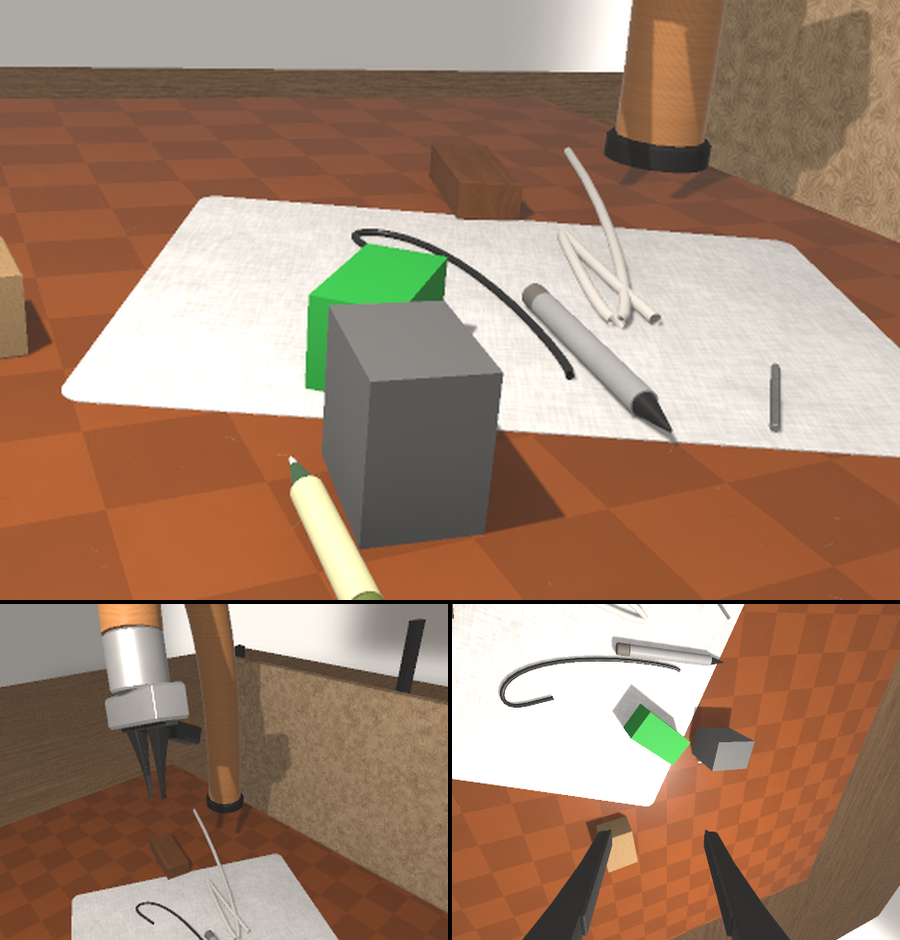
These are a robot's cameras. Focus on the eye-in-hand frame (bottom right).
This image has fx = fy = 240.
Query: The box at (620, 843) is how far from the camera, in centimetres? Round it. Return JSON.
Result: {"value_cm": 36}
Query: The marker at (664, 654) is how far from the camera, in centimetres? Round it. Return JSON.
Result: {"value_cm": 28}
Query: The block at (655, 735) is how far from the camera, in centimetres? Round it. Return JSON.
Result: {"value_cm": 29}
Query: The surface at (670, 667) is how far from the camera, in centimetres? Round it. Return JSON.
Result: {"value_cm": 30}
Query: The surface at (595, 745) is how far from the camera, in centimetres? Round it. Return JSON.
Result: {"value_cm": 31}
